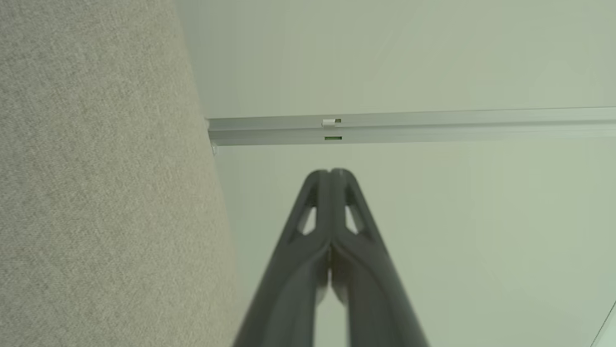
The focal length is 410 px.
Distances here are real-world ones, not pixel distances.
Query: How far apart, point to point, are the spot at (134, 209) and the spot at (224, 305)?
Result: About 8.1 inches apart.
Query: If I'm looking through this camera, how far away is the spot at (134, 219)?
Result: It's about 10.1 inches away.
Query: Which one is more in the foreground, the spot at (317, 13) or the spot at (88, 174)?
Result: The spot at (88, 174) is nearer the lens.
